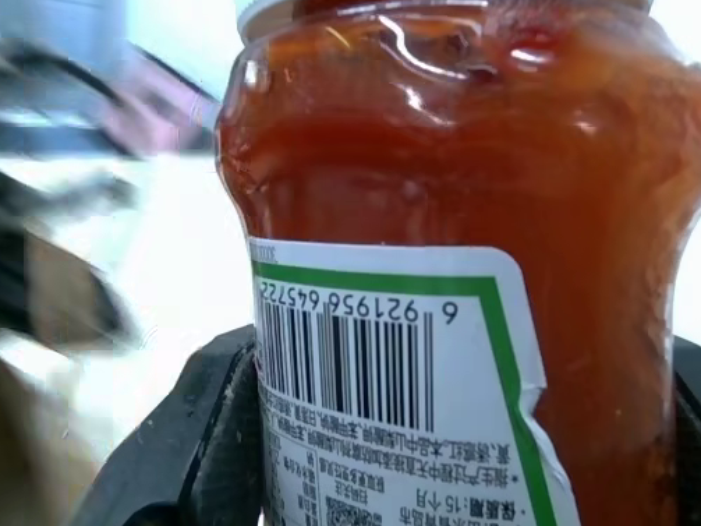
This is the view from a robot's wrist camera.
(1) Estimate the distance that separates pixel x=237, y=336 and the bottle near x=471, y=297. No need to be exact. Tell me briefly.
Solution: approx 4cm
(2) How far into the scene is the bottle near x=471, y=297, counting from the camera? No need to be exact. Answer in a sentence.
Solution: It's roughly 6cm from the lens.
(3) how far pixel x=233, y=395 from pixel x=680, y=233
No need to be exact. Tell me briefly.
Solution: About 6cm.
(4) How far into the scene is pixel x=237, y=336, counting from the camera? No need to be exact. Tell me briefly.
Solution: 9cm from the camera.
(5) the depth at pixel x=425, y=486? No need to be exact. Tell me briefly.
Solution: Estimated at 6cm.
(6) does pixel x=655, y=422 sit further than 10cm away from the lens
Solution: Nope.
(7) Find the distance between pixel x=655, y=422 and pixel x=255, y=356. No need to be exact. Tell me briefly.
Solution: Close to 5cm.
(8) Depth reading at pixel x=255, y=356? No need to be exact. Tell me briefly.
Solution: Close to 8cm.
